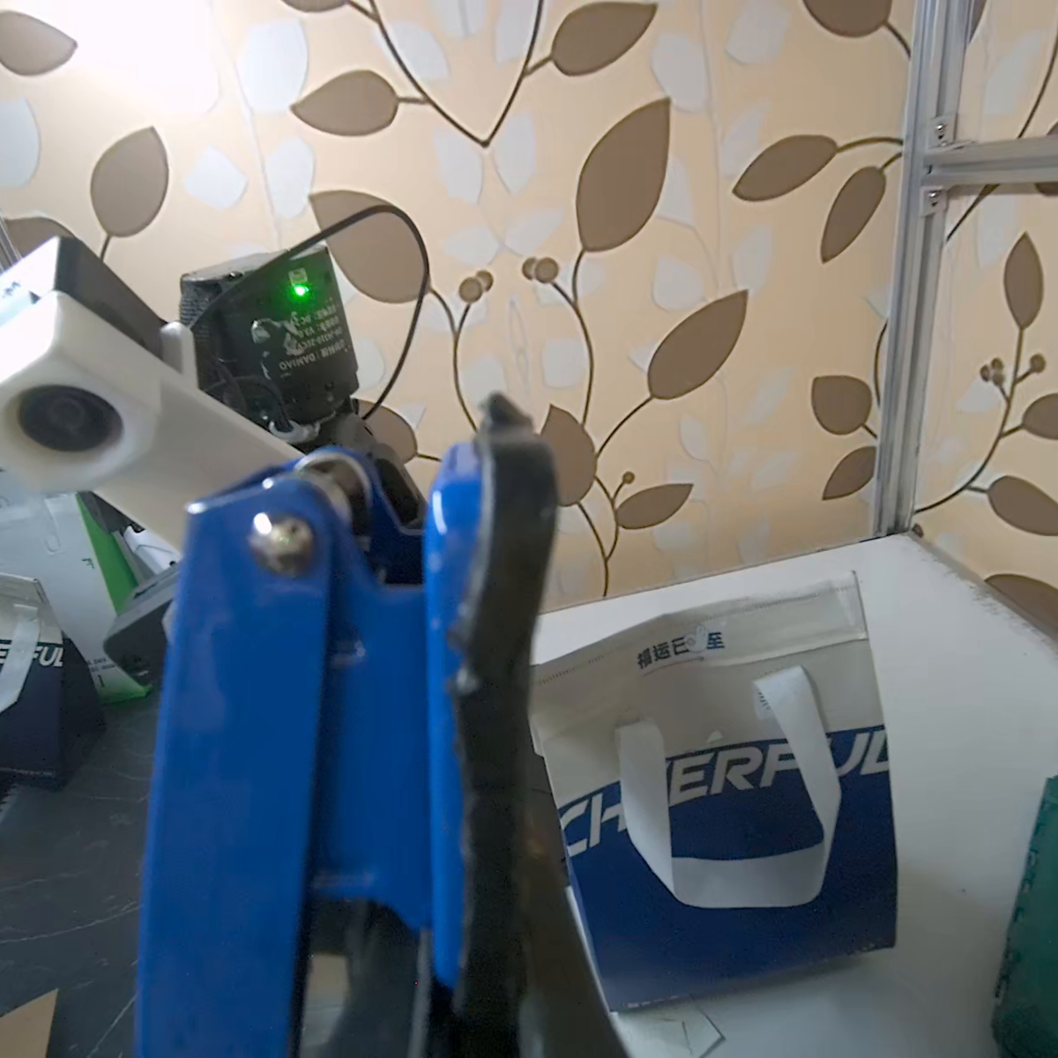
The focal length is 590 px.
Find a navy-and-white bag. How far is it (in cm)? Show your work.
Position in the image: (709, 721)
Edge pixels: (564, 833), (888, 756)
Size in pixels = √((888 - 564)² + (833 - 756)²) = 333 px
Real size ≈ 18.8 cm
Distance from the camera = focal length · real size / size in pixels = 590 · 18.8 / 333 = 33.3 cm
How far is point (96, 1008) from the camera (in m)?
0.503
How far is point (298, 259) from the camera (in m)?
0.245
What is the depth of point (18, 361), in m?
0.132
